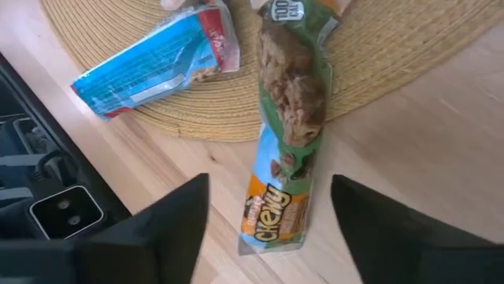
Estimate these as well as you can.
how far the green-and-orange bar at [287, 150] from gripper fingers 1.6 centimeters
